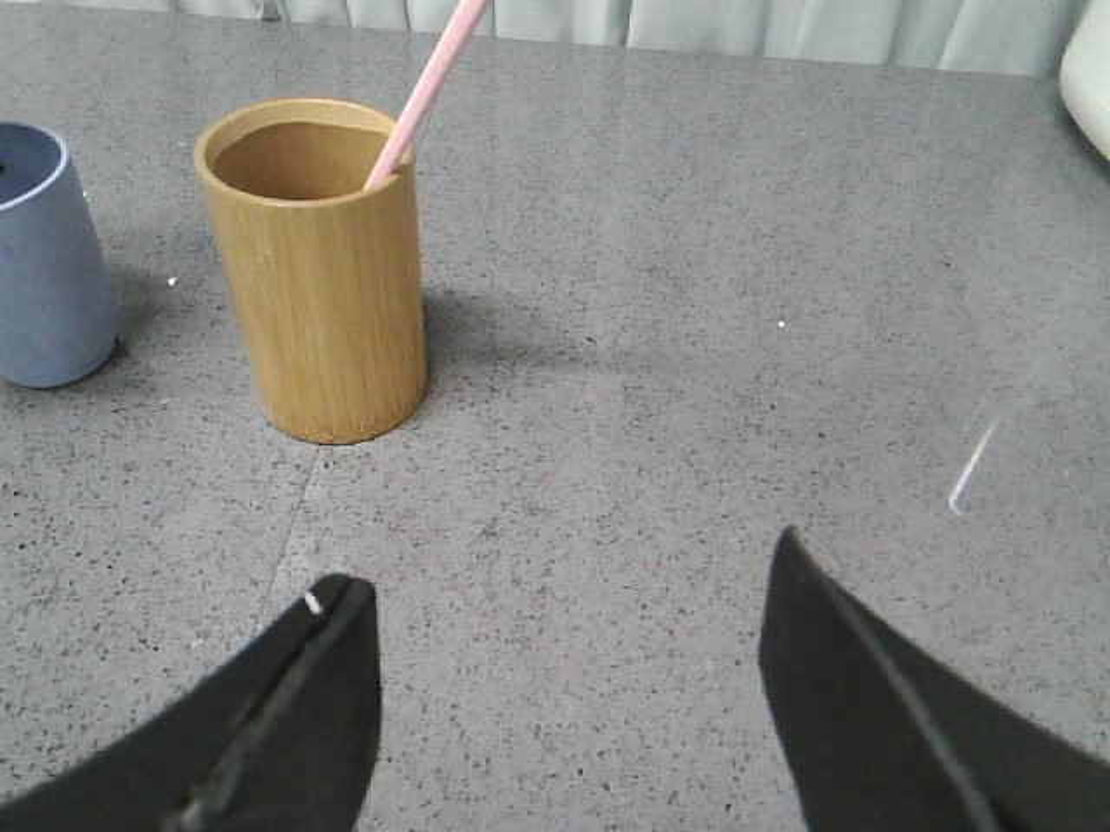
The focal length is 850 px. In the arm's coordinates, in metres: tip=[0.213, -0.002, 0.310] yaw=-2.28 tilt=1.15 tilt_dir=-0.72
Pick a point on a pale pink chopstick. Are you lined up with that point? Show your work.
Pale pink chopstick: pixel (430, 82)
Spot straight below the gripper: below the image
Gap right in the image ~ -0.043 m
Gap up in the image ~ 0.221 m
Image right, in the arm's axes = (cos(yaw), sin(yaw)) = (cos(-2.28), sin(-2.28)) = (-0.651, -0.759)
Image up, in the arm's axes = (-sin(yaw), cos(yaw)) = (0.759, -0.651)
Move = gap right * image right + gap up * image up = -0.043 * (-0.651, -0.759) + 0.221 * (0.759, -0.651) = (0.196, -0.111) m
Target = tip + move = (0.213, -0.002) + (0.196, -0.111) = (0.409, -0.113) m
Distance to move = sqrt(0.196**2 + (-0.111)**2) = 0.225 m
Lined up (within 0.02 m)? 0.225 >= 0.02, so no
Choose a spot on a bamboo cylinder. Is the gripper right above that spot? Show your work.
Bamboo cylinder: pixel (321, 276)
Spot straight below the gripper: below the image
Gap right in the image ~ -0.089 m
Gap up in the image ~ 0.204 m
Image right, in the arm's axes = (cos(yaw), sin(yaw)) = (cos(-2.28), sin(-2.28)) = (-0.651, -0.759)
Image up, in the arm's axes = (-sin(yaw), cos(yaw)) = (0.759, -0.651)
Move = gap right * image right + gap up * image up = -0.089 * (-0.651, -0.759) + 0.204 * (0.759, -0.651) = (0.213, -0.065) m
Target = tip + move = (0.213, -0.002) + (0.213, -0.065) = (0.426, -0.067) m
Distance to move = sqrt(0.213**2 + (-0.065)**2) = 0.223 m
Lined up (within 0.02 m)? 0.223 >= 0.02, so no
